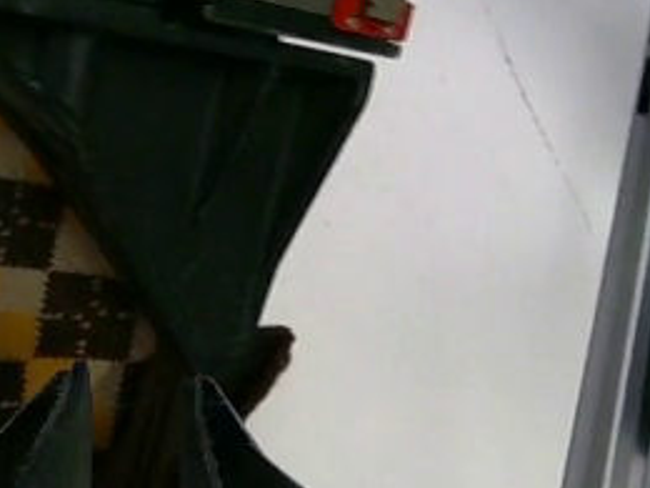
What distance is pixel (x=371, y=356) from the camera at? -> 29.3 cm, roughly.
Which one is more distant from the lens: pixel (x=533, y=46) or pixel (x=283, y=46)? -> I'd go with pixel (x=533, y=46).
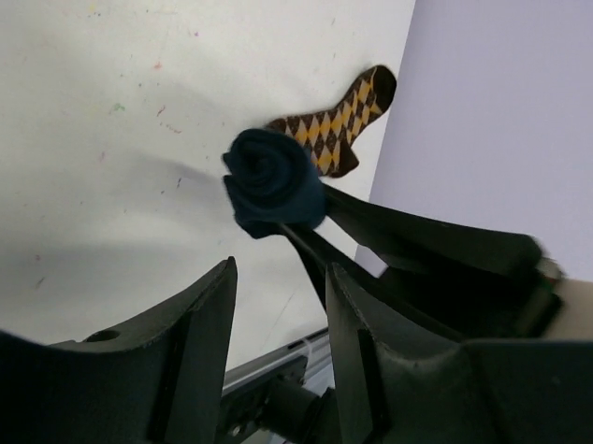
What distance is pixel (x=320, y=158) from the camera at? -> 43.8 cm, roughly.
Which one is more distant from the lens: pixel (x=239, y=335) or pixel (x=339, y=58)? -> I'd go with pixel (x=339, y=58).
